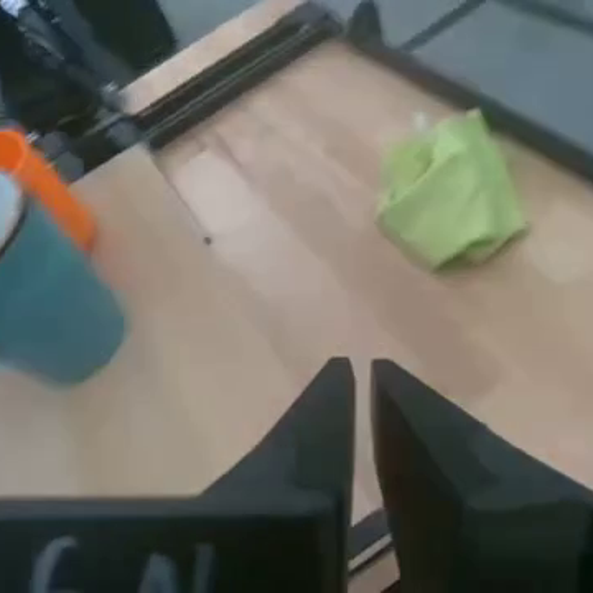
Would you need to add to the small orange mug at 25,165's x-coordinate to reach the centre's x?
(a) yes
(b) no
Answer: a
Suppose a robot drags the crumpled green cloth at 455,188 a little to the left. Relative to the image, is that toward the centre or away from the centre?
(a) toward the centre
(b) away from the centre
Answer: a
